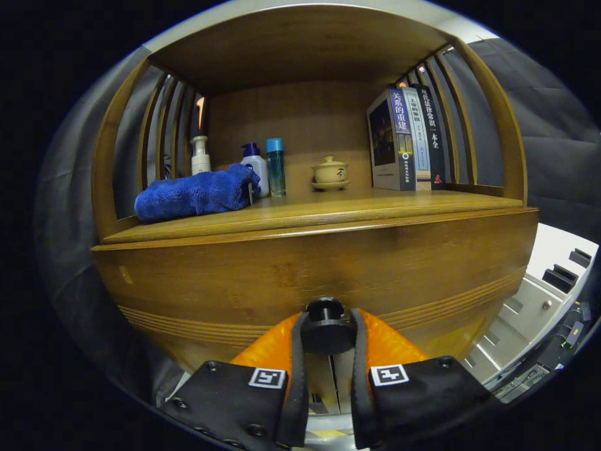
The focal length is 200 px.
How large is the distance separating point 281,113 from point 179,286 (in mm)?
512

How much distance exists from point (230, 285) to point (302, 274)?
61mm

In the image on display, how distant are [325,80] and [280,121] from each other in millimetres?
203

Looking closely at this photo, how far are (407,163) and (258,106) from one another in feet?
1.38

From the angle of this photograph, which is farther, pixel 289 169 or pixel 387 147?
pixel 289 169

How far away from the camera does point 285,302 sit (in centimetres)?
15.8

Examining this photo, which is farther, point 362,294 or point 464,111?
point 464,111

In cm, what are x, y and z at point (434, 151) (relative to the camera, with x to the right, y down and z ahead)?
(25.0, -16.9, 30.7)

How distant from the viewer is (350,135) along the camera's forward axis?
478 millimetres

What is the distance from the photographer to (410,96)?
28.4cm

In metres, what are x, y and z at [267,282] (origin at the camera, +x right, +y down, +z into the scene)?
(-0.027, 0.051, 0.155)

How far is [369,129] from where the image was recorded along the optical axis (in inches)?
17.52

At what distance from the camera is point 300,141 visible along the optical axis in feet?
1.59

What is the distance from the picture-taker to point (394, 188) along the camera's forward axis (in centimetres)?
36.3

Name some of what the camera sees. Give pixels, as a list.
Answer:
- dark drawer knob [325,326]
- worktop [323,209]

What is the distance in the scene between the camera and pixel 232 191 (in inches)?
9.49

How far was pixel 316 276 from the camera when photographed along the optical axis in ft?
0.50

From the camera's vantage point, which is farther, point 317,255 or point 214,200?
point 214,200
